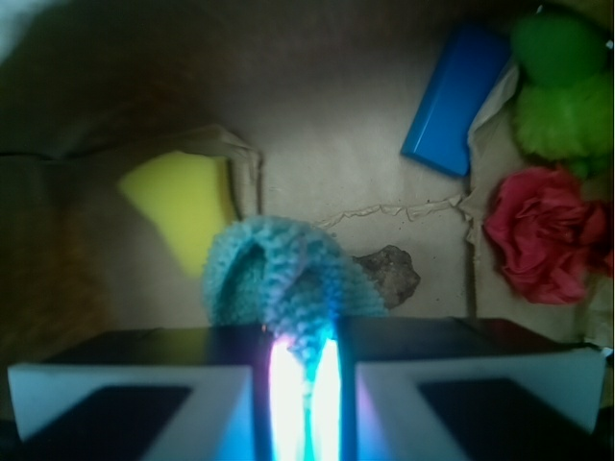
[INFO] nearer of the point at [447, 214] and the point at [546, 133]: The point at [546, 133]
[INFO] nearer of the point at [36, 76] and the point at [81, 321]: The point at [36, 76]
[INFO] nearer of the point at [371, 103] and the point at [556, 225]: The point at [556, 225]
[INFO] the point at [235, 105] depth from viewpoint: 16.3 cm
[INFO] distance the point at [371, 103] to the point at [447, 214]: 6.9 cm
